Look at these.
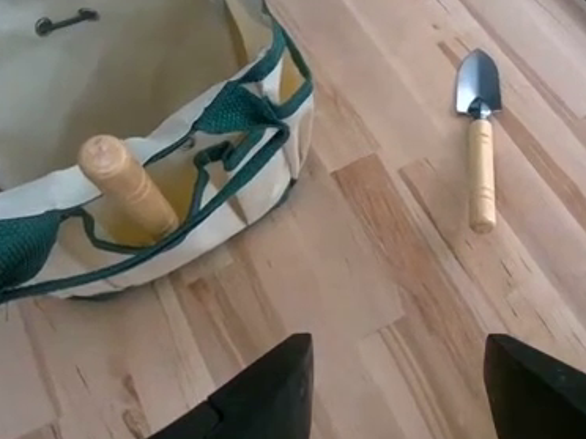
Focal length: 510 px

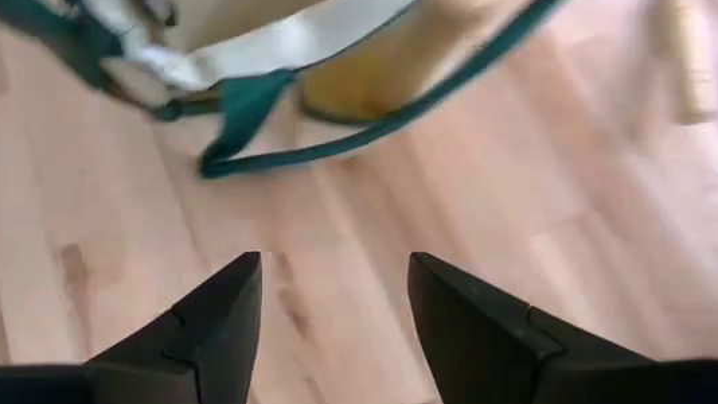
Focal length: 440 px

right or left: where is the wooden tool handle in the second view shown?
right
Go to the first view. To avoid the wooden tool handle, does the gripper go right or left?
right
